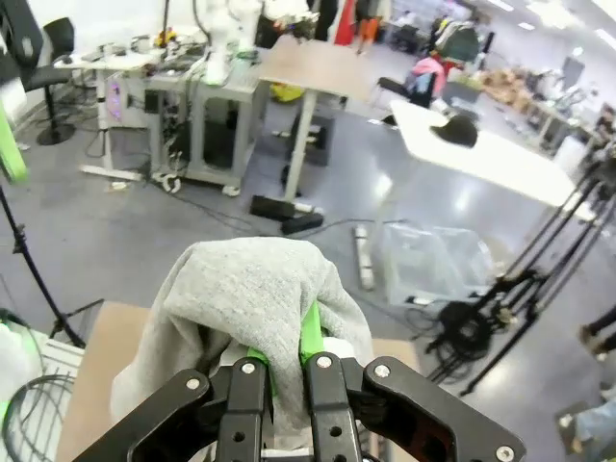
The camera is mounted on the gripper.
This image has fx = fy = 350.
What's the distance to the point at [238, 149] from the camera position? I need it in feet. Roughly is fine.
7
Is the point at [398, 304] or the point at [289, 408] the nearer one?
point at [289, 408]
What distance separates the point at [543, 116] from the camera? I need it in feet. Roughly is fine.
17
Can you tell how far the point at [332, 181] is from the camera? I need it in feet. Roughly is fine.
9
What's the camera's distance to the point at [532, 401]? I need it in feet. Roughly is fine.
5
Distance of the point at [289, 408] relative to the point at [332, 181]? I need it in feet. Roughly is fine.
8
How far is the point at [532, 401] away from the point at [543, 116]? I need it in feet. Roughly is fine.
19
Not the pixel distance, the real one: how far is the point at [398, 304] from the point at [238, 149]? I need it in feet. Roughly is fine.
4
